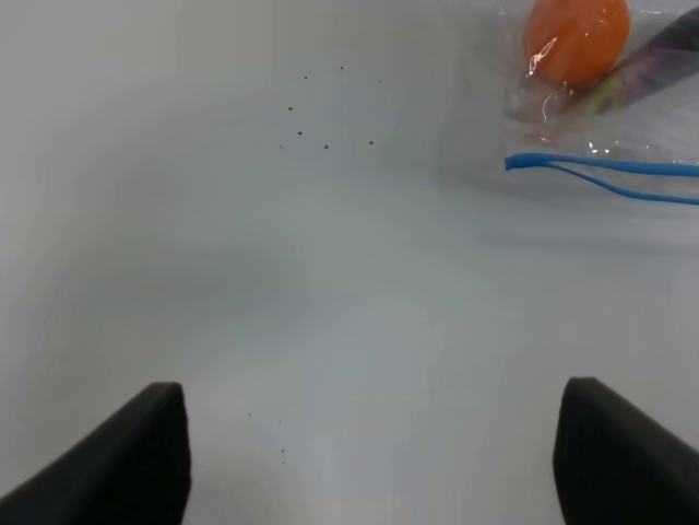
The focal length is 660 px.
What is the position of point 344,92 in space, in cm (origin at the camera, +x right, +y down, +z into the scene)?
(-0.7, -10.6, 40.3)

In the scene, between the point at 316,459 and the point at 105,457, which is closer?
the point at 105,457

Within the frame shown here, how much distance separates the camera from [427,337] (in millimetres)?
346

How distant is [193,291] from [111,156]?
0.321 feet

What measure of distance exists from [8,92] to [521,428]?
13.70 inches

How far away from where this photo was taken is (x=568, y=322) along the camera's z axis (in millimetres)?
352

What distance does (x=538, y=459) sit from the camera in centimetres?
31.6

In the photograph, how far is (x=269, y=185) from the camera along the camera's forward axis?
38.0 cm

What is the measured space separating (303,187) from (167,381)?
0.130 m

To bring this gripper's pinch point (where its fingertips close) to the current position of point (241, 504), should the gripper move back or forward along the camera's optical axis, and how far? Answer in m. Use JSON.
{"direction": "forward", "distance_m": 0.179}

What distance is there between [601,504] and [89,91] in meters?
0.383

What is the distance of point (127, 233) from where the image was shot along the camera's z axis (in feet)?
1.207

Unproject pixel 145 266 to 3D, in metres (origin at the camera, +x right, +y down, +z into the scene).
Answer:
(-0.114, 0.000, 0.361)

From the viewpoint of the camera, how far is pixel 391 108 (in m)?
0.400

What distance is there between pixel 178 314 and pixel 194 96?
0.137m

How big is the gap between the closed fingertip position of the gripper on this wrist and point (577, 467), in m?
0.036

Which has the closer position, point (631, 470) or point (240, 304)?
point (631, 470)

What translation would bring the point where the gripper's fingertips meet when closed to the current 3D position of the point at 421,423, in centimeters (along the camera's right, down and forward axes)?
(2.9, 4.6, 20.0)

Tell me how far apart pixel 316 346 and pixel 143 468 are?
9.49 inches

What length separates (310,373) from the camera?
33.5 centimetres

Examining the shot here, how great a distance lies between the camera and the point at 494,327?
34.9 centimetres

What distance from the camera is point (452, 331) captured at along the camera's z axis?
1.140ft

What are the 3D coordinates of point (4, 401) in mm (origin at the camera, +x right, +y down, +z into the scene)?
(-169, 65, 323)

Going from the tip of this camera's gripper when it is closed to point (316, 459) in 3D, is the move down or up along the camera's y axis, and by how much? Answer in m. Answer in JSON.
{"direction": "down", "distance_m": 0.061}

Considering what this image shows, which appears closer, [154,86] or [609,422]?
[609,422]
